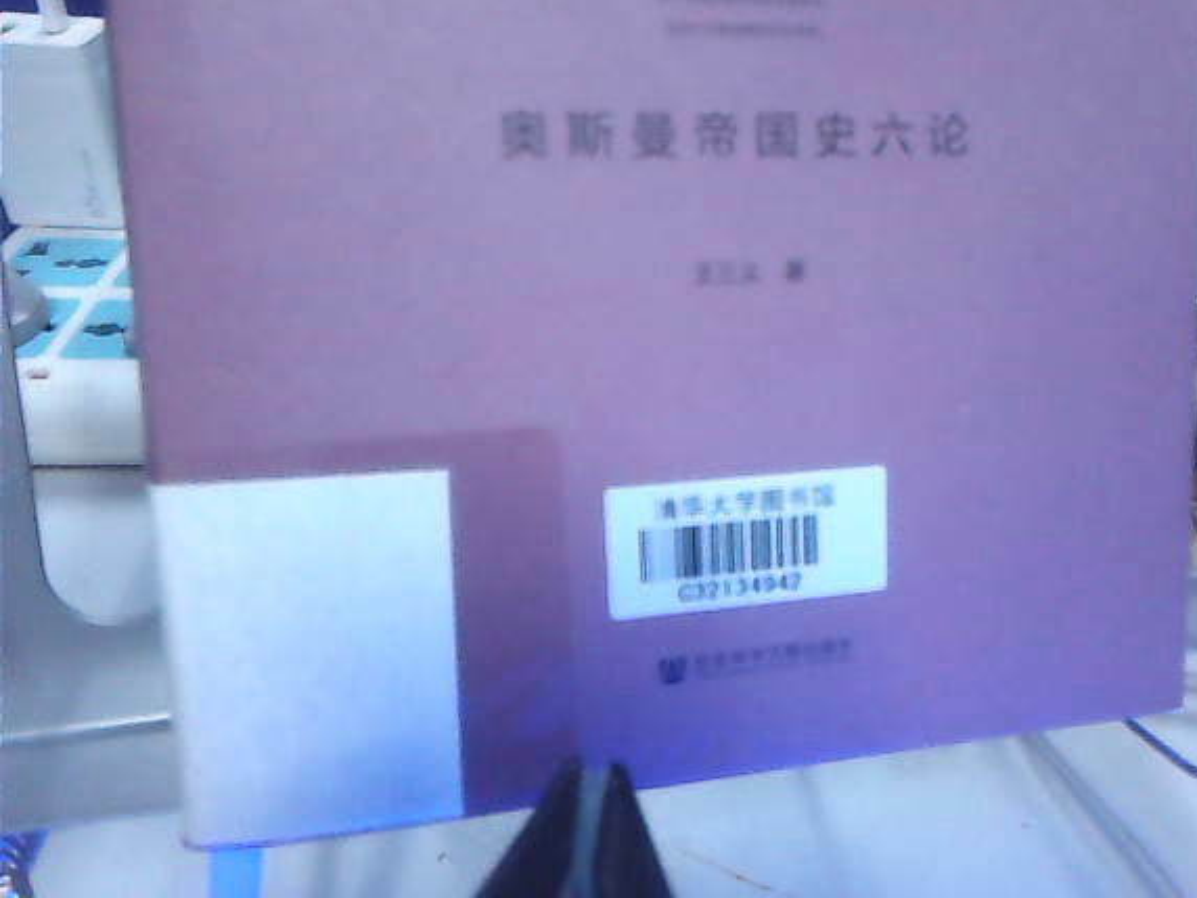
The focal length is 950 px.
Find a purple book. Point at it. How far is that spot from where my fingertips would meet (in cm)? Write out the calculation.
Where the fingertips would meet: pixel (594, 778), depth ~ 9.5 cm
Purple book: pixel (670, 310), depth ~ 12.6 cm
Ahead = object depth - fingertip depth = 12.6 - 9.5 = 3.1 cm
Right of the fingertips ~ 0.7 cm
Down from the fingertips ~ -5.0 cm
Straight-line distance = sqrt(ahead**2 + right**2 + down**2) = sqrt(3.1**2 + 0.7**2 + (-5.0)**2) = 5.9 cm
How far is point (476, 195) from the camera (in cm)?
11.8
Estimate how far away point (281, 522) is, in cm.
11.8
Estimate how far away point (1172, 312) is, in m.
0.145
